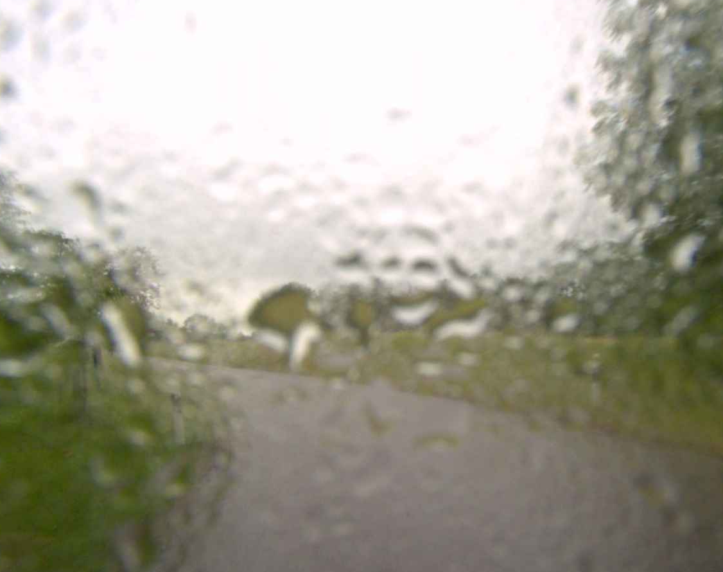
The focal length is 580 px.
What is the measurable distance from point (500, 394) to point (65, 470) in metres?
8.52

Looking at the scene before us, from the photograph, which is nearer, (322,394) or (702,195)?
(702,195)

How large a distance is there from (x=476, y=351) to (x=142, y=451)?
12.0m

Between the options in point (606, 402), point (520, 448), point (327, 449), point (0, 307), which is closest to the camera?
point (520, 448)

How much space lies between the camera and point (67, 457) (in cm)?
790

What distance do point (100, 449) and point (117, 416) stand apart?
118 cm

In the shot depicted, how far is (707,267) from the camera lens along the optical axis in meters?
10.3

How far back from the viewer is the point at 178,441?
27.1 ft

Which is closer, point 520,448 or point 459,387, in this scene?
point 520,448

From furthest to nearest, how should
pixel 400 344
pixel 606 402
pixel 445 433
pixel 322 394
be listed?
pixel 400 344 → pixel 322 394 → pixel 606 402 → pixel 445 433

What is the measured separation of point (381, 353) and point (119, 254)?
37.5ft

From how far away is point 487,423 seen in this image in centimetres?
1022

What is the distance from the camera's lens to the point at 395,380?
18.1 metres

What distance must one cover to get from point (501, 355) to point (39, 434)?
12.8 metres

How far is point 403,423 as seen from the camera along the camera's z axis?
34.7 ft

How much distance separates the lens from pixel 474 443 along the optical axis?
8.47m

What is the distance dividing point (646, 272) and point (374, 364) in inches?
397

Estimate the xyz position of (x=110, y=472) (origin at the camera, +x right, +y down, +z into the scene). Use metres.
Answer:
(-3.10, 2.33, 7.26)

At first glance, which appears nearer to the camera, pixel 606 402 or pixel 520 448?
pixel 520 448

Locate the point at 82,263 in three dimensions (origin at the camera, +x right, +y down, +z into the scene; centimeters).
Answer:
(-556, -39, 1220)

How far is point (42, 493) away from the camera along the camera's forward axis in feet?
20.0

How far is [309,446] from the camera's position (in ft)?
29.1

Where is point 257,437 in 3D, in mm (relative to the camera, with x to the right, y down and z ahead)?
(-1804, 2685, 10160)
